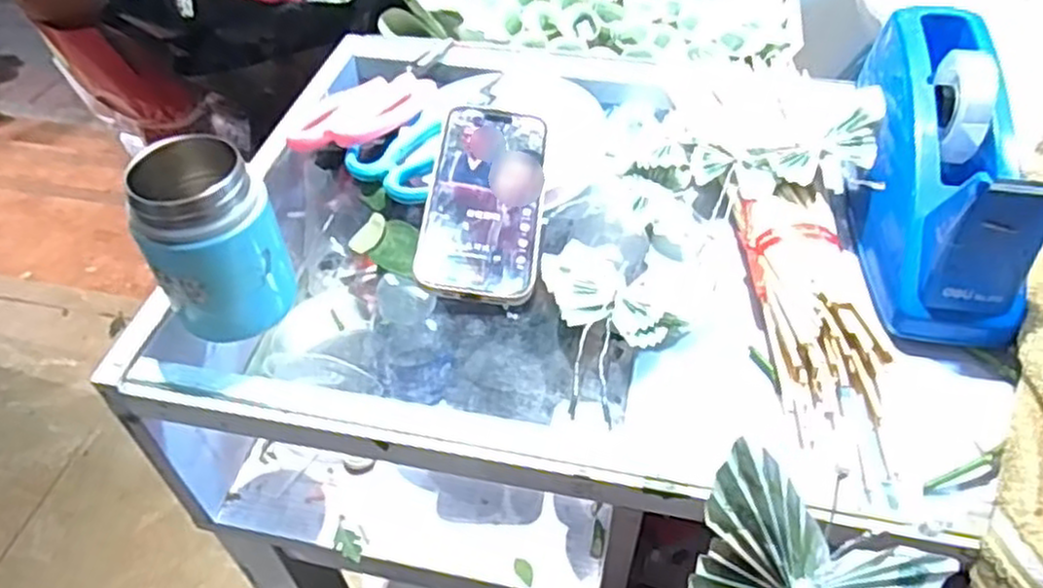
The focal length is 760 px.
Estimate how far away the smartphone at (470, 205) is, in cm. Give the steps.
Opposite edges: (500, 110), (470, 299)
Real size across the view ~ 12.4 cm
Size in the image = sqrt((500 - 470)**2 + (299 - 110)**2) = 191 px
Distance from the camera = focal length * real size / size in the image = 760 * 12.4 / 191 = 49.3 cm
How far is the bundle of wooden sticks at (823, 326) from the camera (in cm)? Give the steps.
Opposite edges: (744, 188), (895, 509)
Real size across the view ~ 20.0 cm
Size in the image = sqrt((895 - 744)**2 + (509 - 188)**2) = 355 px
Distance from the camera = focal length * real size / size in the image = 760 * 20.0 / 355 = 42.8 cm
